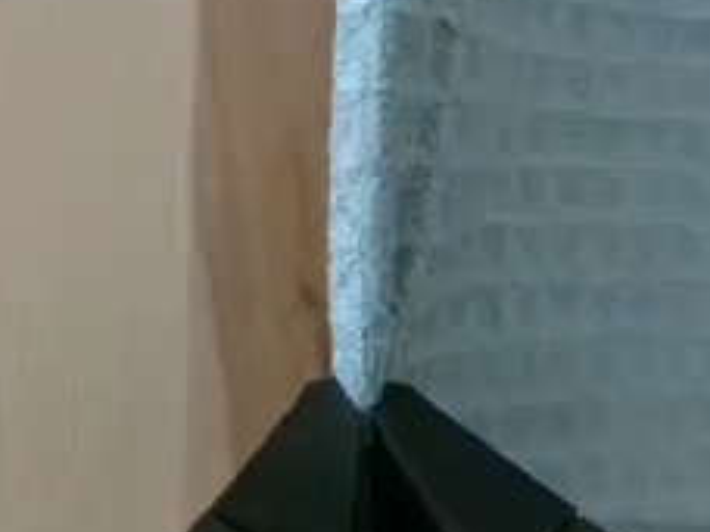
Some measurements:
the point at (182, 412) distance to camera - 15.9 cm.
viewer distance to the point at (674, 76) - 15.0 cm.
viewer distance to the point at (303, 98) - 16.1 cm.
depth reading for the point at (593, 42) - 14.5 cm.
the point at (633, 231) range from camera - 14.9 cm.
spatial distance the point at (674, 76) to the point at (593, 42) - 1.4 cm.
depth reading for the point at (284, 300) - 16.0 cm.
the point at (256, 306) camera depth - 16.1 cm.
